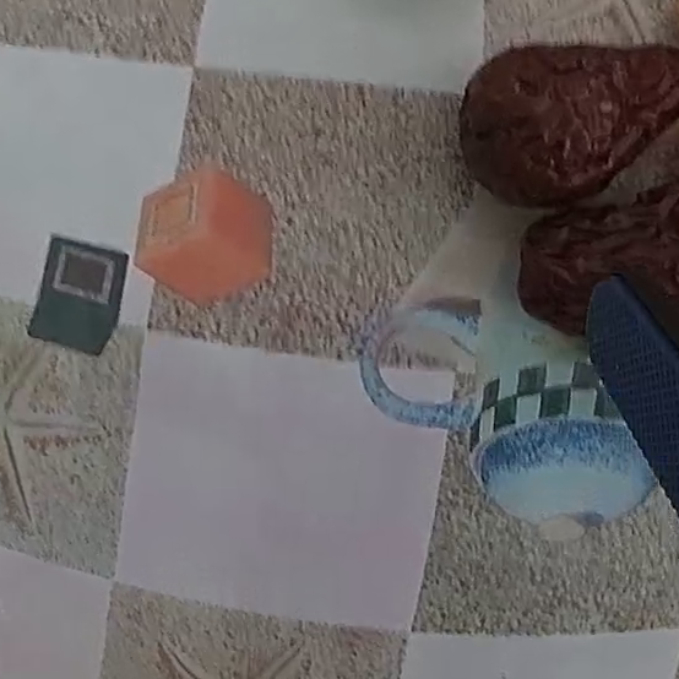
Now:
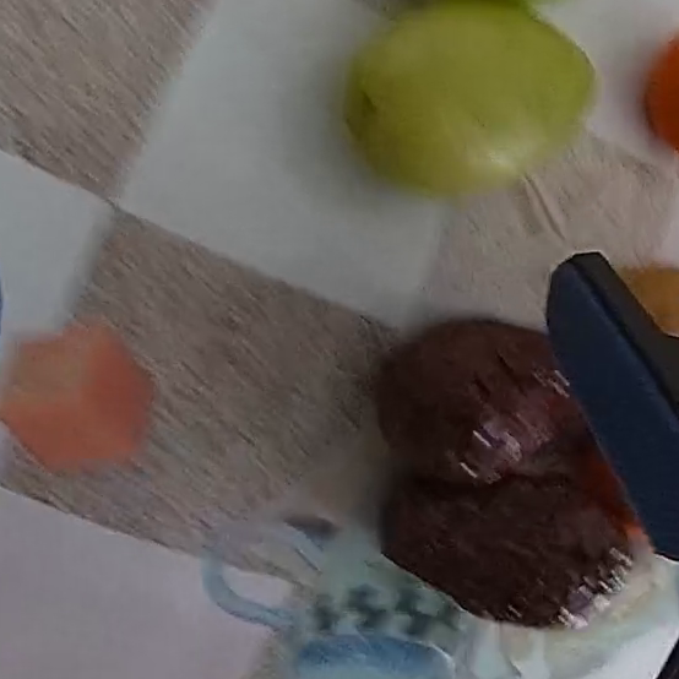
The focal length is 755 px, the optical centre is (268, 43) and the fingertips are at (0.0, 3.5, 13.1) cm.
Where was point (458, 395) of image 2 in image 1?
[506, 99]
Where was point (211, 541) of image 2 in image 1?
[356, 341]
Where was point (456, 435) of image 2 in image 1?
[522, 138]
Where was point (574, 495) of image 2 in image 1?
out of view
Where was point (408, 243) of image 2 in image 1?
[457, 21]
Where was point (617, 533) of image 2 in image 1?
out of view
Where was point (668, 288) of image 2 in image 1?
out of view
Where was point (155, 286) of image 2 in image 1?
[246, 120]
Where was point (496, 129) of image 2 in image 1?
out of view
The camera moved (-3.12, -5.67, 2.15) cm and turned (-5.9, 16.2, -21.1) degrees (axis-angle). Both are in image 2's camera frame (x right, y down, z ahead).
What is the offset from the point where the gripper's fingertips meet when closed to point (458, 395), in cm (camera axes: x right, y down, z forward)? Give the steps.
Match in image 1: (506, 99)
Lens distortion: too large to triangulate
Estimated depth ~ 11.9 cm
Right of the camera ~ 3.3 cm
Down from the camera ~ 6.2 cm
From the fingertips = (right, down, depth) - fingertips = (3.3, 6.2, 11.9) - (0.0, 3.5, 13.1) = (3.3, 2.7, -1.2) cm
Between the fingers? no
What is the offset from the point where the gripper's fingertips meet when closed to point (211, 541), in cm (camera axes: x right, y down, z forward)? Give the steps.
Match in image 1: (356, 341)
Lens distortion: too large to triangulate
Estimated depth ~ 12.4 cm
Right of the camera ~ -1.1 cm
Down from the camera ~ 9.7 cm
From the fingertips = (right, down, depth) - fingertips = (-1.1, 9.7, 12.4) - (0.0, 3.5, 13.1) = (-1.1, 6.2, -0.7) cm
Between the fingers? no
